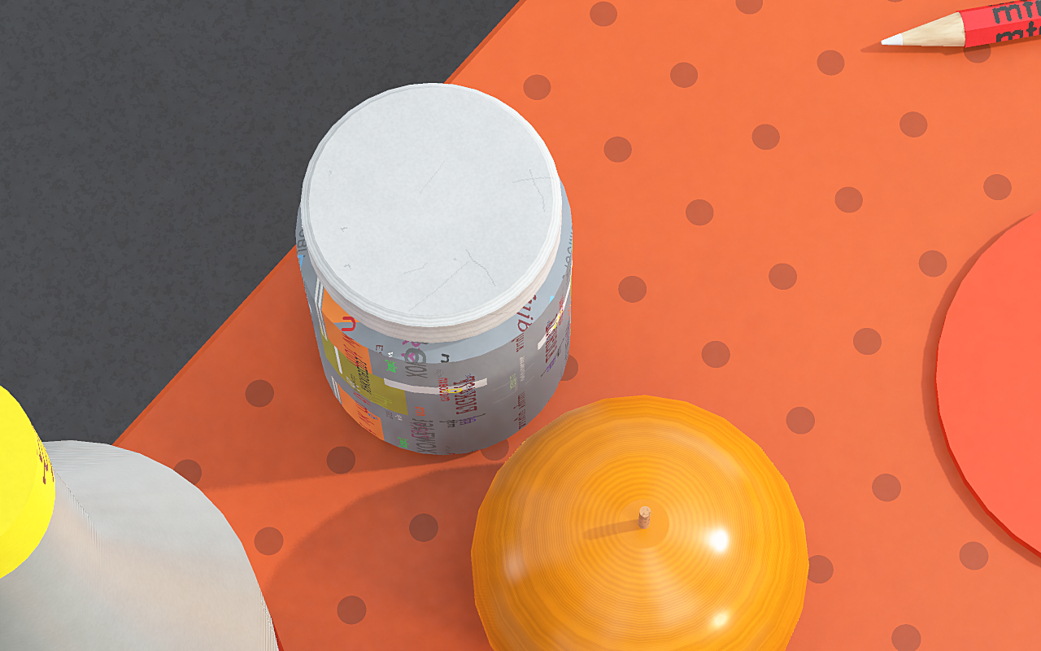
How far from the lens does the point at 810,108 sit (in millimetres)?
786

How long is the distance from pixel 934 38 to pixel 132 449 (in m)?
0.23

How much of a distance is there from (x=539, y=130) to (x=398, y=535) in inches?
4.50

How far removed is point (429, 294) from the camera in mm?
665

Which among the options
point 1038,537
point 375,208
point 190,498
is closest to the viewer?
point 190,498

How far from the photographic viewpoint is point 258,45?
5.641 ft

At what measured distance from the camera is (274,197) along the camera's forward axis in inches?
66.52

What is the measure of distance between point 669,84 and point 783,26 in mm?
34

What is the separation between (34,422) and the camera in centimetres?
164.8

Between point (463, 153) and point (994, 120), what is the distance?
6.88 inches

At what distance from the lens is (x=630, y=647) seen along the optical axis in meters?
0.67

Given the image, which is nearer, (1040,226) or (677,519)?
(677,519)

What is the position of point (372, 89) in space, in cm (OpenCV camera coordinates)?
(-8.4, -13.4, 171.0)

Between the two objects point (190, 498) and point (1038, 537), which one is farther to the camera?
point (1038, 537)

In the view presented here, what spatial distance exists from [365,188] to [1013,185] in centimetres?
19.3

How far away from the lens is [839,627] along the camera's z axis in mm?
741

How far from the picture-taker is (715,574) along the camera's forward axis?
675 mm

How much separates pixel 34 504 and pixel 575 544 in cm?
24.6

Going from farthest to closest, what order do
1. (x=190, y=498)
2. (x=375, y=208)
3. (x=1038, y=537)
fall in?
(x=1038, y=537) > (x=375, y=208) > (x=190, y=498)

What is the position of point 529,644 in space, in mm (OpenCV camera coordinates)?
(2, 72, 684)

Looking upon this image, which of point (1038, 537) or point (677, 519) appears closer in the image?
point (677, 519)

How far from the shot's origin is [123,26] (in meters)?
1.72

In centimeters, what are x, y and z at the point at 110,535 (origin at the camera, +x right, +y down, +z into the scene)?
(-6.9, 3.5, 50.9)
